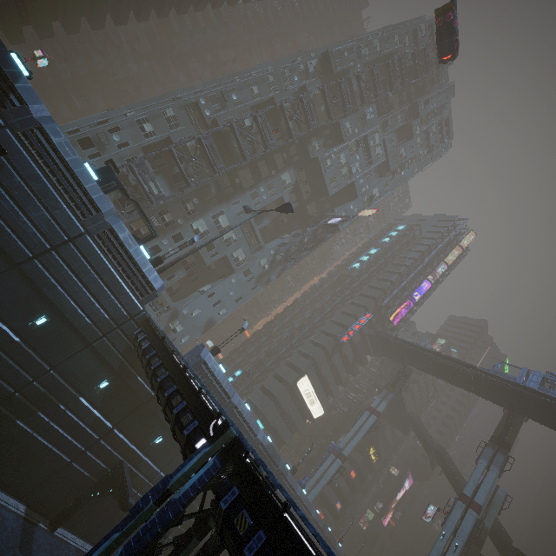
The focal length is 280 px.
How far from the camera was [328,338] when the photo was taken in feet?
164

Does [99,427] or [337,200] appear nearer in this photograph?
[99,427]

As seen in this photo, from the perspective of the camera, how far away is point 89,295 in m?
17.1

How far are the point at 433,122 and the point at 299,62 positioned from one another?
3767 cm

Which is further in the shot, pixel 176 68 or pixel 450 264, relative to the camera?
pixel 450 264

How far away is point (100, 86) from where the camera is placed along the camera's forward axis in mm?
51312

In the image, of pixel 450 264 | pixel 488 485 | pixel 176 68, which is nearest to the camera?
pixel 488 485

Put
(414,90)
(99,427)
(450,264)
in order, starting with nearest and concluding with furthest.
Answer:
(99,427)
(414,90)
(450,264)

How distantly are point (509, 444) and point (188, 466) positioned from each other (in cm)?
4561

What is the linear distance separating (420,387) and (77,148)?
79878 mm

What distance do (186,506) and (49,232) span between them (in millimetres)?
15553

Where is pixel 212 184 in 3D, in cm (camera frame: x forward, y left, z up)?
(3472, 819, 1166)

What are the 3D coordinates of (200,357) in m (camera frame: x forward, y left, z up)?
(22.80, 6.38, -6.52)

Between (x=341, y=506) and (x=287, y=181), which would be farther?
(x=341, y=506)

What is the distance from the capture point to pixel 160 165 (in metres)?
32.4

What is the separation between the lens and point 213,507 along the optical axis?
7816 mm

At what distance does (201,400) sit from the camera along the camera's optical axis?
10758 millimetres

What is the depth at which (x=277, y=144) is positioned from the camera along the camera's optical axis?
35844mm

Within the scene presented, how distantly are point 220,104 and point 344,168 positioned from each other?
798 inches

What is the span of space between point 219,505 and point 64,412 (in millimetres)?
15649

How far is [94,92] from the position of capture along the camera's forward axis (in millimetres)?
51688

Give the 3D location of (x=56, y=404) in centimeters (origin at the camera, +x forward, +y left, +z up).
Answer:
(1714, 1363, -779)

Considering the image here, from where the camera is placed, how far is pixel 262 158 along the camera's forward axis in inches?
1501
